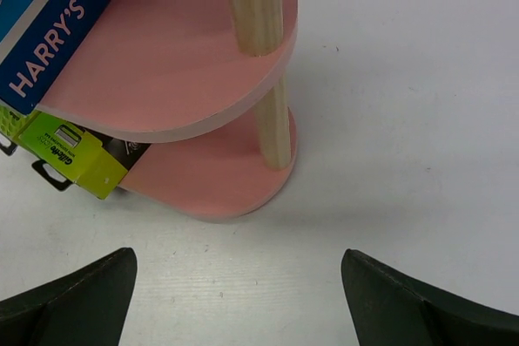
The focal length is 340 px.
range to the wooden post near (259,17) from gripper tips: 127 millimeters
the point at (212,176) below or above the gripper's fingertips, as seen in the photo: above
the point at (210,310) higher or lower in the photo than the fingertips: lower
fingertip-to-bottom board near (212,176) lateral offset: 26 millimeters left
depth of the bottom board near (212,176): 370 millimeters
